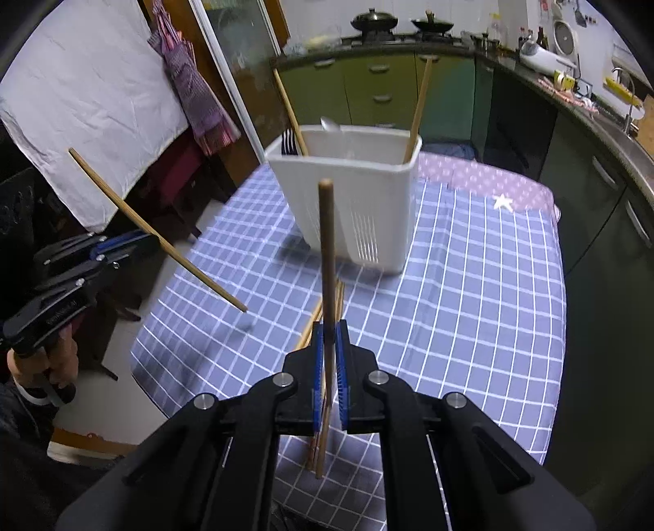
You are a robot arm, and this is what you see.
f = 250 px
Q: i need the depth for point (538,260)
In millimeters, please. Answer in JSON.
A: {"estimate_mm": 258}
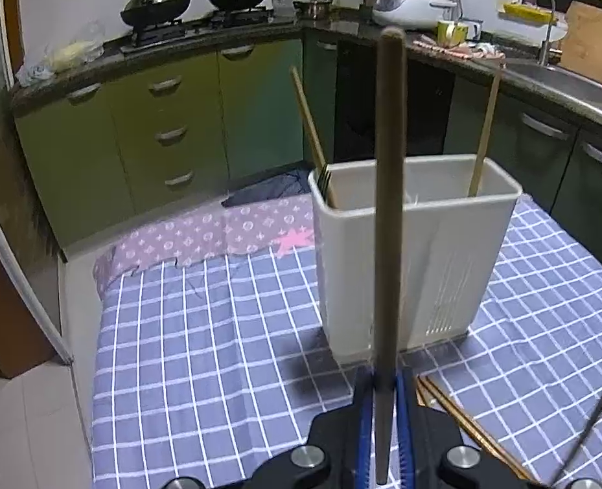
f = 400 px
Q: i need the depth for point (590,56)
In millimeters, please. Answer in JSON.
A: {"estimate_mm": 980}
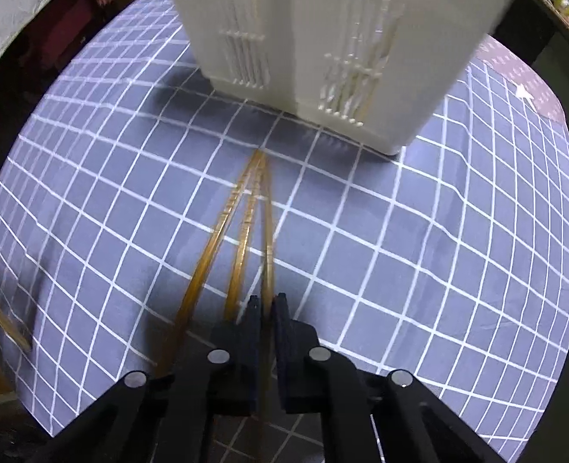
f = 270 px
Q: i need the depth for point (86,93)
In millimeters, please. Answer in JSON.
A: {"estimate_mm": 172}
